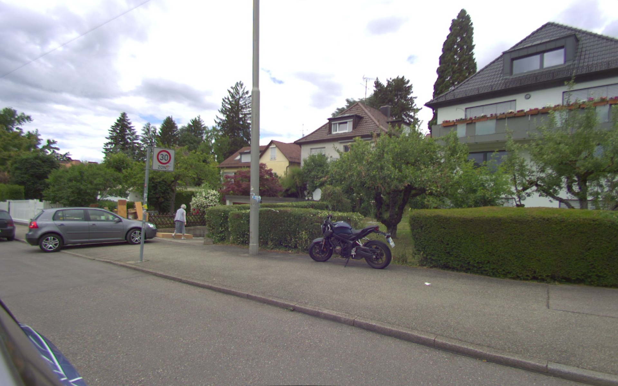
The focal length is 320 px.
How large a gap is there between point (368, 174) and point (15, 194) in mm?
31803

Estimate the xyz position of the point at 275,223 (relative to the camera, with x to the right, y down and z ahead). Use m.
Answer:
(-0.87, 0.91, 9.67)

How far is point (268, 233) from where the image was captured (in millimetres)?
9849

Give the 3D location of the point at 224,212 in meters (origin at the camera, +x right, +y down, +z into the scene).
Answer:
(-2.94, 0.74, 11.79)

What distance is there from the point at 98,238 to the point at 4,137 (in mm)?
42240

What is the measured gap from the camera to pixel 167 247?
10.5 metres

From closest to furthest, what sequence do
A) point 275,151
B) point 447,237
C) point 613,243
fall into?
point 613,243 → point 447,237 → point 275,151

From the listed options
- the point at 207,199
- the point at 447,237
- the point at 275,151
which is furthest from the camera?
the point at 275,151

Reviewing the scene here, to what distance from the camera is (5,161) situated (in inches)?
1560

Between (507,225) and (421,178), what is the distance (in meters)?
3.35

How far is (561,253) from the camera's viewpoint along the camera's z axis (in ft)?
17.9

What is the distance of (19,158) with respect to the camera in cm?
3388

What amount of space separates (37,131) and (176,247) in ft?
184

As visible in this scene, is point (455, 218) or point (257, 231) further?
point (257, 231)

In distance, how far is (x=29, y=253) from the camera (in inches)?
400

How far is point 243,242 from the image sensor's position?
35.7 ft

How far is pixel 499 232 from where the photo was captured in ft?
19.5

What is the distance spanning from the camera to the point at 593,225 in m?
5.23

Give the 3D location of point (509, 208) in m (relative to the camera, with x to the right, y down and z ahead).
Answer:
(3.89, 0.31, 6.08)

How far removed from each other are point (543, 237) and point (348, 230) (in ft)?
11.5

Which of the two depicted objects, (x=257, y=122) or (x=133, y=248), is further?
(x=133, y=248)

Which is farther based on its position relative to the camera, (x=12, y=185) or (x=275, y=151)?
(x=275, y=151)

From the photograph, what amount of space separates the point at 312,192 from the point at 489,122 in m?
11.8
